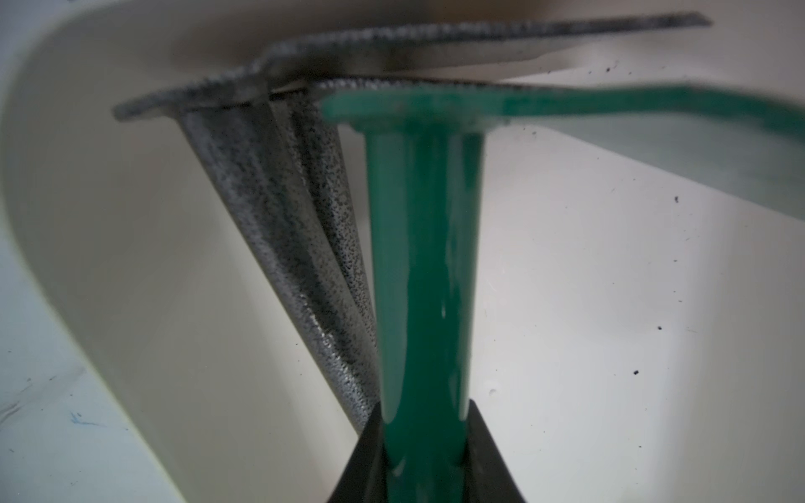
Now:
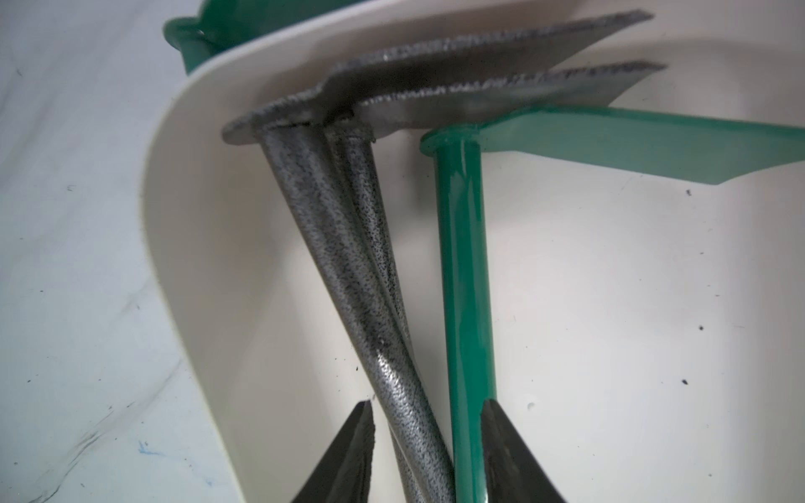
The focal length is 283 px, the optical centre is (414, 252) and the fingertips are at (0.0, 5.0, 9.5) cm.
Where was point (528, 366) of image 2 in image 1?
[494, 357]
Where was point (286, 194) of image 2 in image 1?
[222, 195]
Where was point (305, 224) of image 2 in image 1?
[249, 234]
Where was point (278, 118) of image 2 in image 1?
[200, 99]
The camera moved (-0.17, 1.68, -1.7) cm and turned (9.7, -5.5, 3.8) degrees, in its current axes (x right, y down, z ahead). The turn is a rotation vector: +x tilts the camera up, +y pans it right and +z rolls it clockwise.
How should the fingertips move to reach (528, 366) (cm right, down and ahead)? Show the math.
Same point in image 1: (494, 357)
Lens distortion: small
Corrected for the turn = (494, 357) rotated by (-9.7, 5.5, -3.8) degrees = (542, 413)
Shift in y = 413 - 366 = 47 px
Pixels from centre = 413 - 252 = 161 px
Depth = (focal length · move down - pixels from centre · move ahead) / shift = (283 · 1.68 - 161 · (-1.7)) / 47 = (475.44 - (-273.7)) / 47 = 749.14 / 47 = 15.9 cm
Right of the camera ≈ 6.4 cm
Down from the camera ≈ 6.0 cm
From the fingertips = (right, down, depth) - fingertips = (6.4, 6.0, 15.9) - (0.0, 5.0, 9.5) = (6.4, 1.0, 6.4) cm
Would the fingertips close on that exact spot? no
